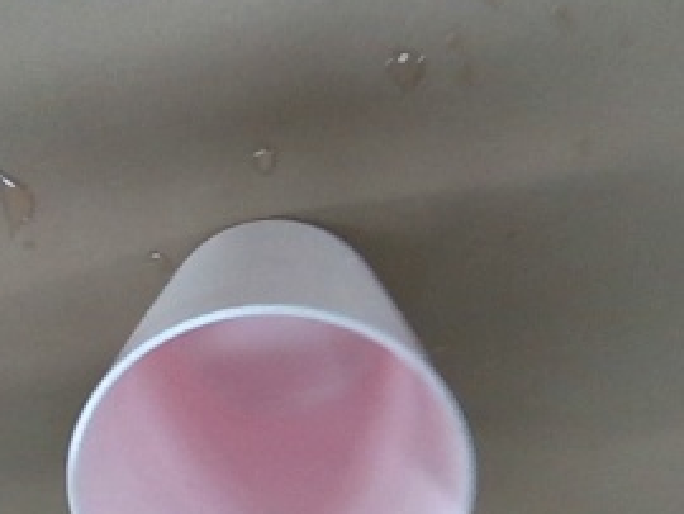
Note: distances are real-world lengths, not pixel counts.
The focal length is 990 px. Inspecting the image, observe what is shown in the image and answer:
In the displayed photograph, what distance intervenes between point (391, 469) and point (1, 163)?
0.120 metres

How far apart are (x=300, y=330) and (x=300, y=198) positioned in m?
0.035

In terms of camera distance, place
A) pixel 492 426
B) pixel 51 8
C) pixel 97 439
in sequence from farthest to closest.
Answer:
pixel 492 426 → pixel 51 8 → pixel 97 439

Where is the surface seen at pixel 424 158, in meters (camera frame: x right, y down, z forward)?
(0.020, -0.024, 0.246)

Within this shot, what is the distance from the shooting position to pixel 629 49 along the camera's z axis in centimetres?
24.0

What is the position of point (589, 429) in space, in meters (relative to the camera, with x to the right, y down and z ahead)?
(0.067, 0.048, 0.278)

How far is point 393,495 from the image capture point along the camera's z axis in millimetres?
219

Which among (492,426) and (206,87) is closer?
(206,87)

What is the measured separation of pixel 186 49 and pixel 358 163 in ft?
0.166

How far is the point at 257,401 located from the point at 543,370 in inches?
3.05

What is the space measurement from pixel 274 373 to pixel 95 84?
0.089 meters

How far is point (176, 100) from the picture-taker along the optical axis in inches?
9.30

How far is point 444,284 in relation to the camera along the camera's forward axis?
259mm

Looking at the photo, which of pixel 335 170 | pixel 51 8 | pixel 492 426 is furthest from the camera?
pixel 492 426

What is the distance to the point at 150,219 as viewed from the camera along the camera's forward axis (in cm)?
24.6

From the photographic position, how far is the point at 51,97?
0.233 meters

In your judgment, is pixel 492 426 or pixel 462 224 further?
pixel 492 426

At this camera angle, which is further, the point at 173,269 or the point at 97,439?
the point at 173,269

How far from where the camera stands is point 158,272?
0.252 m

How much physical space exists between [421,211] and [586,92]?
49mm

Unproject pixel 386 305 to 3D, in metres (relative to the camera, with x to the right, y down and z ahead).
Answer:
(0.009, 0.010, 0.210)

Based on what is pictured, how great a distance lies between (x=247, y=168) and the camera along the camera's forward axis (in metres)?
0.244

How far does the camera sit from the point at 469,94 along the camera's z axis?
0.241 meters
